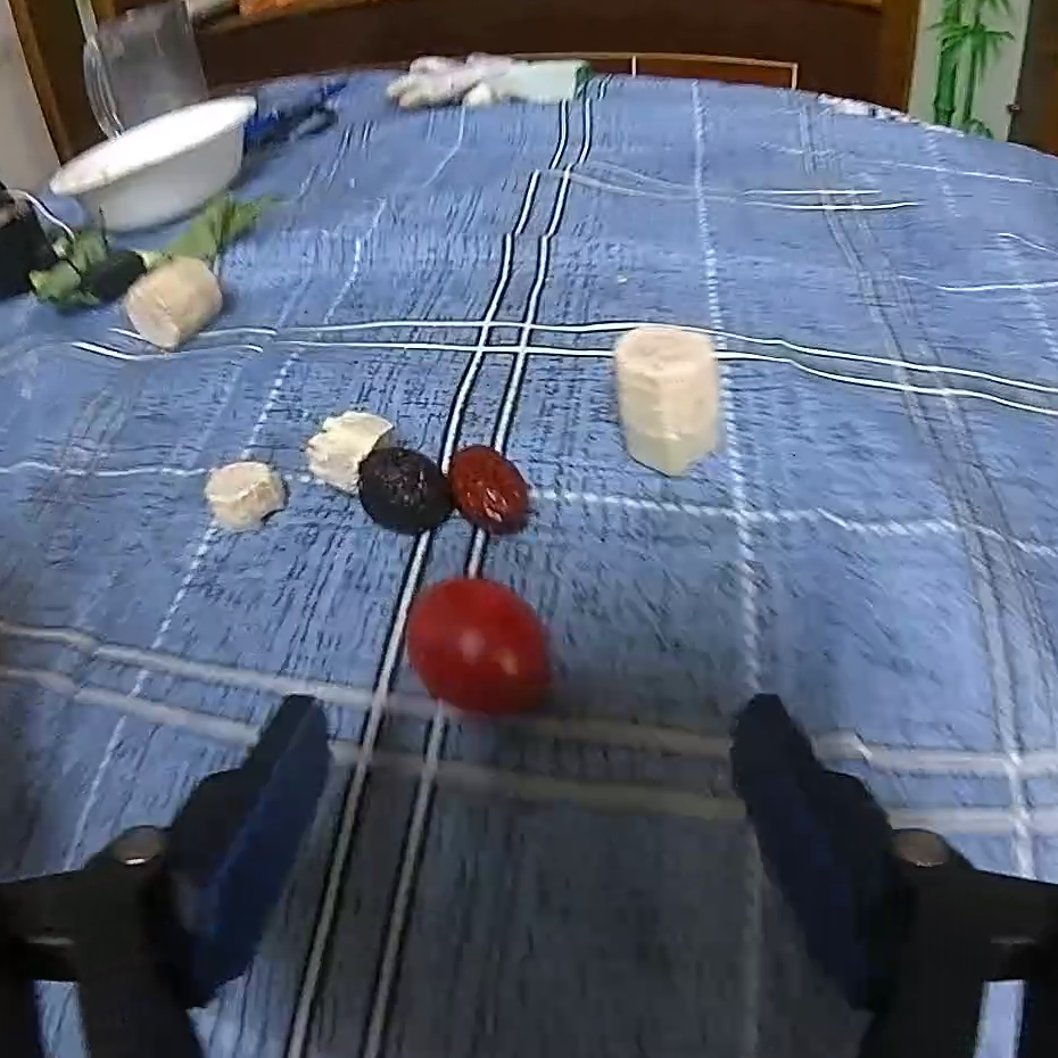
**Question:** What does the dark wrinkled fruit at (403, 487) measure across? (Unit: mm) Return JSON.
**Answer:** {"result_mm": 26}

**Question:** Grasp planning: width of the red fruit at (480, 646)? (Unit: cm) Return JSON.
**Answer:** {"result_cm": 2.8}

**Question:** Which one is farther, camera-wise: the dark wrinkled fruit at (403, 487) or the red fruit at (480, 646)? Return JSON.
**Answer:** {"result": "dark wrinkled fruit"}

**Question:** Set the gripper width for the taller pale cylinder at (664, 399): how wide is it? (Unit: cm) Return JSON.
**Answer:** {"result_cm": 2.7}

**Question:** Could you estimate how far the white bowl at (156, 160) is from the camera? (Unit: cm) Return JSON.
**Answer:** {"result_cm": 30.3}

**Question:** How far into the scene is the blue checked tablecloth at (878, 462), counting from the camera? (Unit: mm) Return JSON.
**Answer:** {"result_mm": 181}

